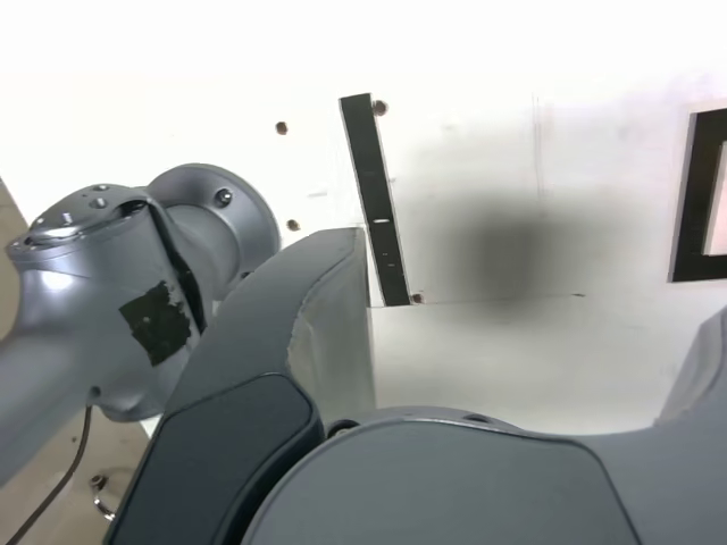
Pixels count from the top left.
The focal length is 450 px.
| est. distance the spot at pixel (633, 183) to the strip located at (375, 193) | 6.1 inches |
| depth to the strip located at (375, 193) | 11.5 inches |
| relative depth the spot at pixel (565, 221) wrt the spot at pixel (707, 42) | 2.2 inches |
| lens-to-spot at pixel (633, 183) distance | 10.2 inches |
| camera range to the spot at pixel (693, 263) | 10.9 inches |
| the spot at pixel (565, 200) camera range | 10.7 inches |
